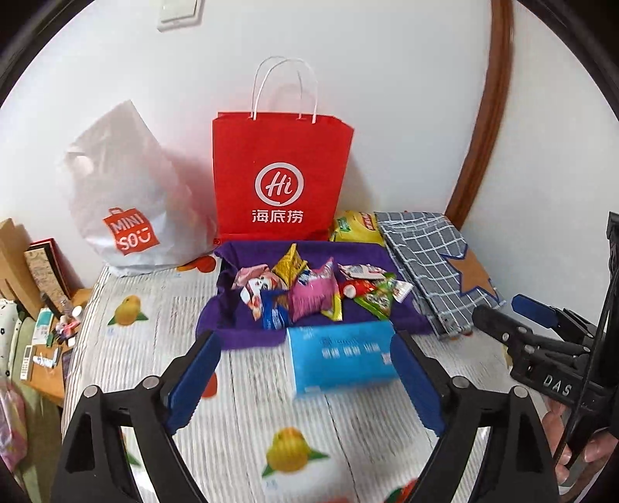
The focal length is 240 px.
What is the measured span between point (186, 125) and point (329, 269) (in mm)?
400

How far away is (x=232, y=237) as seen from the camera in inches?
17.68

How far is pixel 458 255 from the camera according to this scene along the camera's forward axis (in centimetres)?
52.8

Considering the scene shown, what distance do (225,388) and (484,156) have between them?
84.4cm

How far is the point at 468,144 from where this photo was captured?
0.523 meters

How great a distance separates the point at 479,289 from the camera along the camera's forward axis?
0.454 metres

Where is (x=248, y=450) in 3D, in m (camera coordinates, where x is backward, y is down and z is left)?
(-0.222, 0.222, 0.069)

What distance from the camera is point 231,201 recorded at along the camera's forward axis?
15.62 inches

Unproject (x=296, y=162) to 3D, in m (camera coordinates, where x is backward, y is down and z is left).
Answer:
(-0.369, -0.177, 0.014)

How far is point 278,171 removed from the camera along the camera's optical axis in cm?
37.5

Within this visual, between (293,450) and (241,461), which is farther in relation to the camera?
(293,450)

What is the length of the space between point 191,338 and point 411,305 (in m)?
0.372

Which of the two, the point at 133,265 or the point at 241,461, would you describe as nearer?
the point at 241,461

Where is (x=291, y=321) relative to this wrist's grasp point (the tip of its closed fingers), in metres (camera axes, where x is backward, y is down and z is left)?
(-0.227, 0.046, 0.020)

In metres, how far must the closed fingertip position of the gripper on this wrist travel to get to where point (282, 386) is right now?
0.212

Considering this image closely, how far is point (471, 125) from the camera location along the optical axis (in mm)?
479

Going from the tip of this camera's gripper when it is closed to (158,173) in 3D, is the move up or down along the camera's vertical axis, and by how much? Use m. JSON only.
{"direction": "up", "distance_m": 0.180}

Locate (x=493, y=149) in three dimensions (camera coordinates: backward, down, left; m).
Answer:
(-0.474, -0.354, -0.559)

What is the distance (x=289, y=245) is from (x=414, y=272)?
25.4 centimetres

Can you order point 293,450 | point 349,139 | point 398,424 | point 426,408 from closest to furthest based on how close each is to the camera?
point 426,408
point 293,450
point 398,424
point 349,139

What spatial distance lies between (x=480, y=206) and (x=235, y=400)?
79.7cm

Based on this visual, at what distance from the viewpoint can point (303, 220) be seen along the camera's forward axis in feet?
1.488

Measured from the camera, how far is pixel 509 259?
491 millimetres

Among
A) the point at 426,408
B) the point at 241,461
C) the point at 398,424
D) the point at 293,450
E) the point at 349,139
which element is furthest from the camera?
the point at 349,139

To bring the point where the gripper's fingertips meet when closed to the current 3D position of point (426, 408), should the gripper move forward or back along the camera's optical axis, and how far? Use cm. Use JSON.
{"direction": "back", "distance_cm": 6.3}

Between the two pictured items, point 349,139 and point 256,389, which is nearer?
point 256,389

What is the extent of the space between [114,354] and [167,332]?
0.106 m
